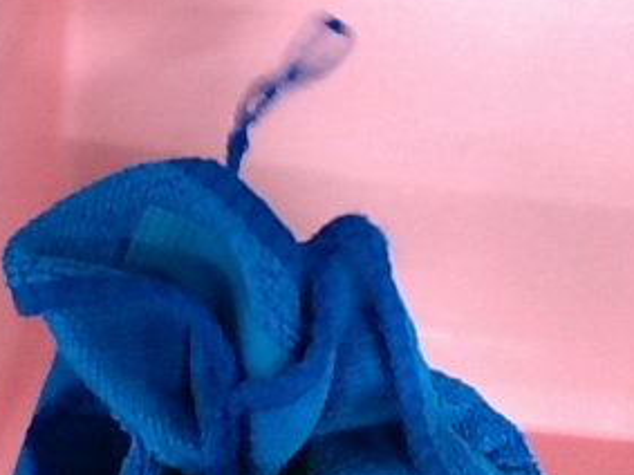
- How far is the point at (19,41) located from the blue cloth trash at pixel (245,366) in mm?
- About 197mm.
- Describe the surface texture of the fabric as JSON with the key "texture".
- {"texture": "ribbed and fuzzy"}
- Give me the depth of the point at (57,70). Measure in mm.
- About 335mm.
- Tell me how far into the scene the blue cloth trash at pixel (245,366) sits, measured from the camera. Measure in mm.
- About 141mm.
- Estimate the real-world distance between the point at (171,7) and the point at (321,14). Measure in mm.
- About 59mm.
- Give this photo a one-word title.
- Cloth
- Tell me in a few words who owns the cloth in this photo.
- Can't tell from the photo.
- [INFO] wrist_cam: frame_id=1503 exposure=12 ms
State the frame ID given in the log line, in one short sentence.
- The frame ID is 1503.
